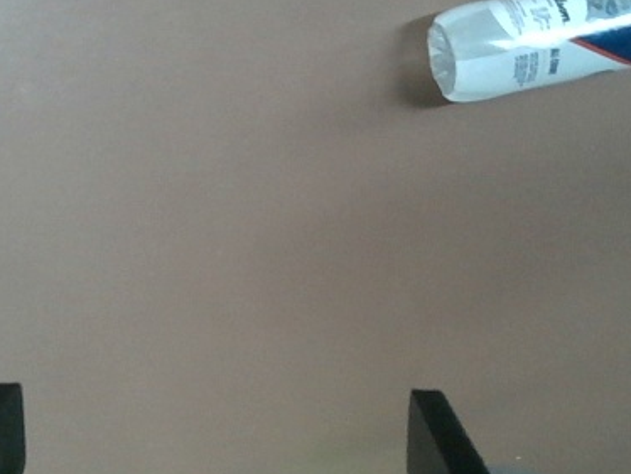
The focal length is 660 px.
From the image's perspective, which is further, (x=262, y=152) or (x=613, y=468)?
(x=613, y=468)

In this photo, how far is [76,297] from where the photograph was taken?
0.57 m

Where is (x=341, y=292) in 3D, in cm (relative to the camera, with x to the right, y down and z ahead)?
(2.3, 5.0, 61.2)

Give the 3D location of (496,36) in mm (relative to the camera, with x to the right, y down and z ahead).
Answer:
(132, -147, 479)

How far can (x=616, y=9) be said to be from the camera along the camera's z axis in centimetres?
48.5

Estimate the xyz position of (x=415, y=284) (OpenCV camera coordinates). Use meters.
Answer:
(0.091, 0.042, 0.622)

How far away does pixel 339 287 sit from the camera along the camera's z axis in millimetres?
610

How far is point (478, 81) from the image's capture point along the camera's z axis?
492mm

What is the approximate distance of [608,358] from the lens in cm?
68.8

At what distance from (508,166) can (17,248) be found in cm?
43.7

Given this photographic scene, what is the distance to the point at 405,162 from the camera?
1.892ft

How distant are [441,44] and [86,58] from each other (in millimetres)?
279

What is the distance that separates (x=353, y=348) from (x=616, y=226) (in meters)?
0.27

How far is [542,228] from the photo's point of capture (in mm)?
623

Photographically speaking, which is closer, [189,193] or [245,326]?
[189,193]

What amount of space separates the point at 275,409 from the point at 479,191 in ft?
0.93

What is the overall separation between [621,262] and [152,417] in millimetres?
470

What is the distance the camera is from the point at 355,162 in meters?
0.57

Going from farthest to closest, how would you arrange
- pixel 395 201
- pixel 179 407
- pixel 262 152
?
1. pixel 179 407
2. pixel 395 201
3. pixel 262 152

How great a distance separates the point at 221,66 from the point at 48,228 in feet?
0.67

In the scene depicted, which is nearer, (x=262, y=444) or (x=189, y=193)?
(x=189, y=193)

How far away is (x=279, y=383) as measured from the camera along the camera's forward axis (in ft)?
2.09

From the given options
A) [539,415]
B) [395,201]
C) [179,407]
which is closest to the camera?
[395,201]
